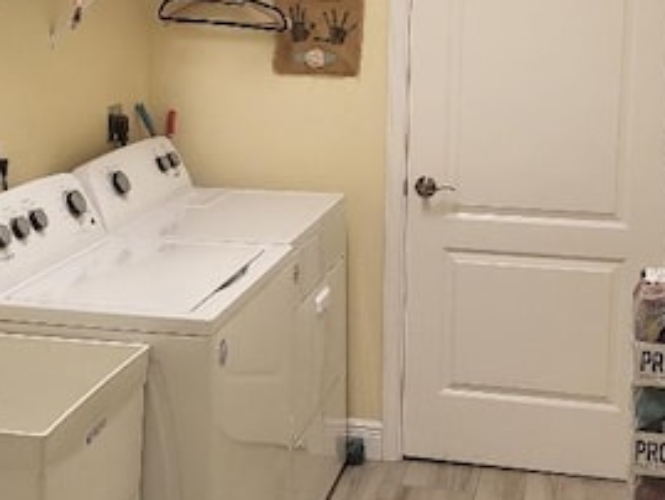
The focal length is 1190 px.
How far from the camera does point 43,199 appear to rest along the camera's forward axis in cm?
286

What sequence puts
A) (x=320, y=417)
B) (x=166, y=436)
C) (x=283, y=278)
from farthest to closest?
(x=320, y=417) → (x=283, y=278) → (x=166, y=436)

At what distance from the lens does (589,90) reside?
3.70 metres

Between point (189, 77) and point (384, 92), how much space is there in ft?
2.18

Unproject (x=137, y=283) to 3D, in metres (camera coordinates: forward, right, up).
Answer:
(2.68, -0.44, -0.07)

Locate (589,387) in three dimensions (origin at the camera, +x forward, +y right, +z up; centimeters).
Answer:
(389, 82, -44)

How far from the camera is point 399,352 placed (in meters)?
3.99

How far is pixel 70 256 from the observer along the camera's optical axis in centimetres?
291

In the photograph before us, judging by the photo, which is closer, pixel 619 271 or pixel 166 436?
pixel 166 436

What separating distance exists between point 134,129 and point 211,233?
0.75 metres

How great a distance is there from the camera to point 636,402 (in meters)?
2.54

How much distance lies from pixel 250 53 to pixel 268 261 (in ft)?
3.89

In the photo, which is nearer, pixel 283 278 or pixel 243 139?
pixel 283 278

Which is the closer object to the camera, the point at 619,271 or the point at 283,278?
the point at 283,278

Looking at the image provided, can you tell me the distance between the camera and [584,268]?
3819mm

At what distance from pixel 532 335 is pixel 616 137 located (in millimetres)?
691

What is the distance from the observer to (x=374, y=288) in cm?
397

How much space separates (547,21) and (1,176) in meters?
1.76

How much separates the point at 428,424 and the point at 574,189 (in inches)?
36.5

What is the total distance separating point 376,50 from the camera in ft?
12.5

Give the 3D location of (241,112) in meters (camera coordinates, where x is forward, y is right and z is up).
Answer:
(3.93, -0.31, 0.46)

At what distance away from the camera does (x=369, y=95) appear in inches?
151

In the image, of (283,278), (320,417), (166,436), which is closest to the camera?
(166,436)
